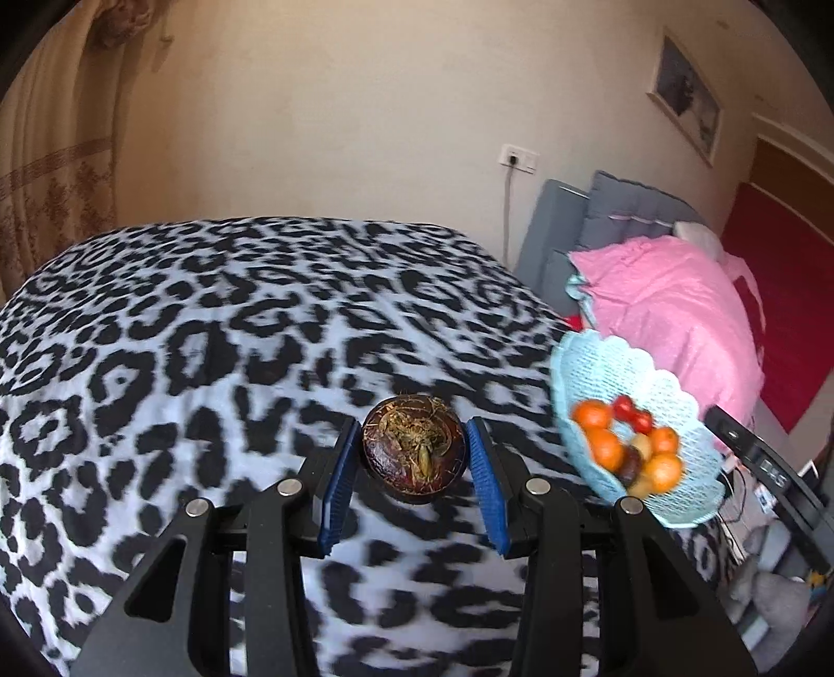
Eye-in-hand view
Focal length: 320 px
real distance the dark brown round fruit seen at (412, 436) to the light blue lattice fruit basket seen at (589, 365) (m): 0.26
the dark brown round fruit seen at (412, 436) width, estimated (m): 0.04
the dark brown round fruit seen at (412, 436)-the light blue lattice fruit basket closer to camera: dark brown round fruit
